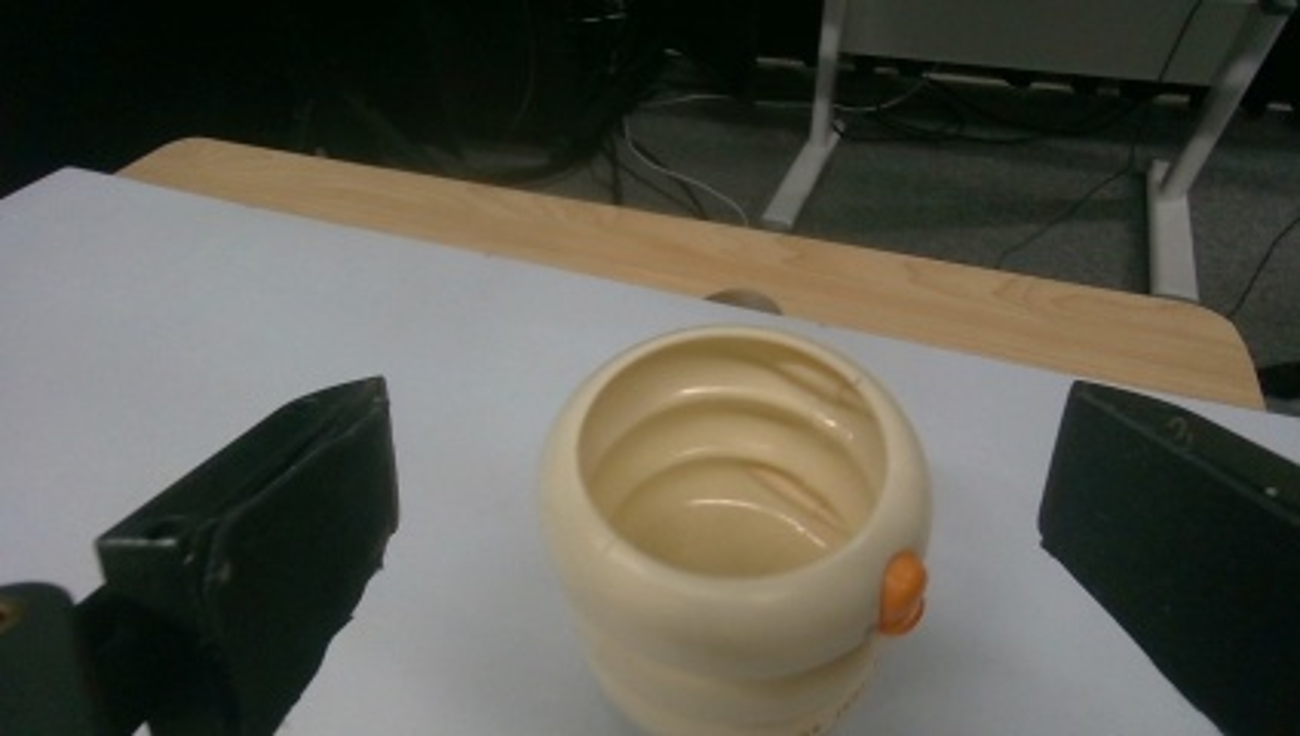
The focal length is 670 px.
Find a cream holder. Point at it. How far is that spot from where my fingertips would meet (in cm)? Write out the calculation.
Where the fingertips would meet: pixel (701, 406), depth ≈ 11.2 cm
Cream holder: pixel (737, 483), depth ≈ 21.4 cm
Ahead = object depth - fingertip depth = 21.4 - 11.2 = 10.2 cm
Right of the fingertips ≈ 1.9 cm
Down from the fingertips ≈ 3.0 cm
Straight-line distance = √(ahead² + right² + down²) = √(10.2² + 1.9² + 3.0²) = 10.8 cm
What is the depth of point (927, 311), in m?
0.371
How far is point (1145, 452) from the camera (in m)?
0.074
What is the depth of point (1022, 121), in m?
1.747
